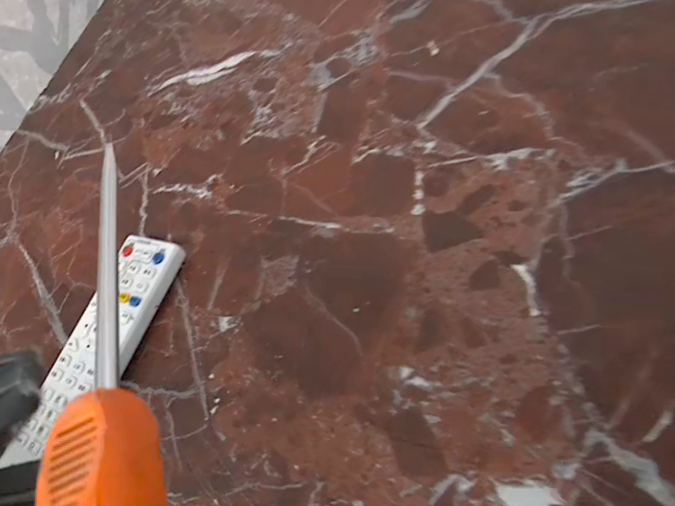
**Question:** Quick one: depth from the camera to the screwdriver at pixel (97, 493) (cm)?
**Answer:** That's 8.1 cm.

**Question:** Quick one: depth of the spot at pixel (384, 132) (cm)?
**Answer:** That's 42.5 cm.

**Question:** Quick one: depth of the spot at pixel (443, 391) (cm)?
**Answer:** That's 32.9 cm.

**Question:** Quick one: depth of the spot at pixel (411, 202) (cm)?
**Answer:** That's 39.1 cm.

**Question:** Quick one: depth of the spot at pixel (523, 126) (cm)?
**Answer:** That's 39.2 cm.

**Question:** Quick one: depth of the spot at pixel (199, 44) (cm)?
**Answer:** That's 55.1 cm.

